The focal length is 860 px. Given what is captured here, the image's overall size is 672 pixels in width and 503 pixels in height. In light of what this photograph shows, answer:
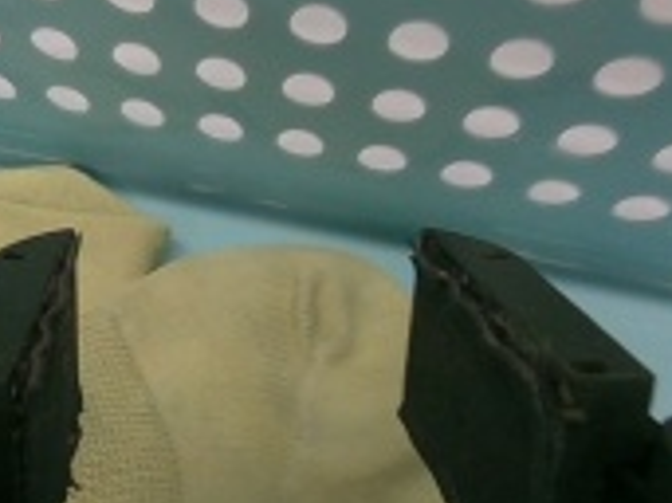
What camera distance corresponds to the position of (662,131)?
14.1 cm

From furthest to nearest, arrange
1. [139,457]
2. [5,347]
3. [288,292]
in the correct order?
[288,292] > [139,457] > [5,347]

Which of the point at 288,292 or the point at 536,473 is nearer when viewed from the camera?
the point at 536,473

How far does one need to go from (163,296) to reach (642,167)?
3.24 inches

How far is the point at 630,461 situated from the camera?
0.077 metres

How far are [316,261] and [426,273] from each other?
0.065m

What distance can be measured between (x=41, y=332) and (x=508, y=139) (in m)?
0.093

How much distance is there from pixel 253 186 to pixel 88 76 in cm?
3.9

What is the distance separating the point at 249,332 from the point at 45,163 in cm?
5.8

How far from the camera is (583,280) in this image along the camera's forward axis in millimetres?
174

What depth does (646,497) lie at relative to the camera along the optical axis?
73 millimetres

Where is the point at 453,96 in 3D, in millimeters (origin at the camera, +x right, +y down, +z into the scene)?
(18, -24, 140)

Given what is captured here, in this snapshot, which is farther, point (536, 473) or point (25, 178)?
point (25, 178)

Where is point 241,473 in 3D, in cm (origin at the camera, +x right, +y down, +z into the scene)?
(-1.5, 3.4, 13.0)

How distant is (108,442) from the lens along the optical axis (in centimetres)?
12.8

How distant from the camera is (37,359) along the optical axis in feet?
0.244

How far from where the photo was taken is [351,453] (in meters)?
0.139

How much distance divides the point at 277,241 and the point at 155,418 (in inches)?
2.00

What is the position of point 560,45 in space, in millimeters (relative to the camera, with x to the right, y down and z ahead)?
(31, -29, 128)

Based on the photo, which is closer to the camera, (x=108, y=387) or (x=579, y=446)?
(x=579, y=446)

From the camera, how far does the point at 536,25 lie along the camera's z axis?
0.125 metres

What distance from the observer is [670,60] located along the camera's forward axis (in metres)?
0.128

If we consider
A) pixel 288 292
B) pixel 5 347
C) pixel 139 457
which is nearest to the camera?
pixel 5 347
